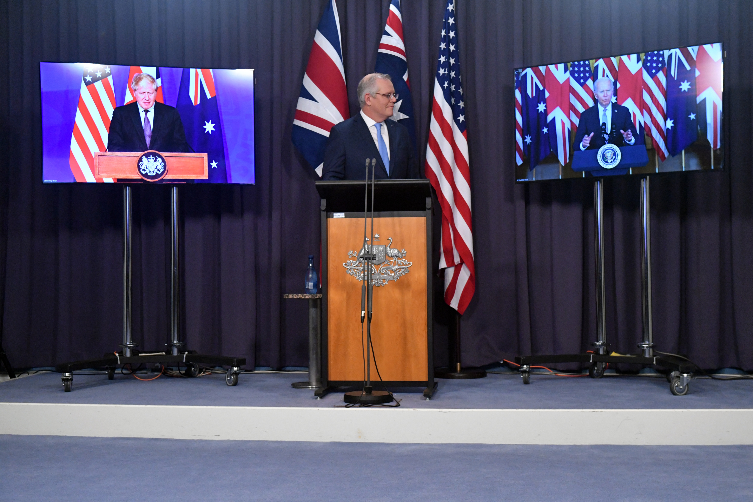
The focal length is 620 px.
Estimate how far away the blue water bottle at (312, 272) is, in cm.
361.9
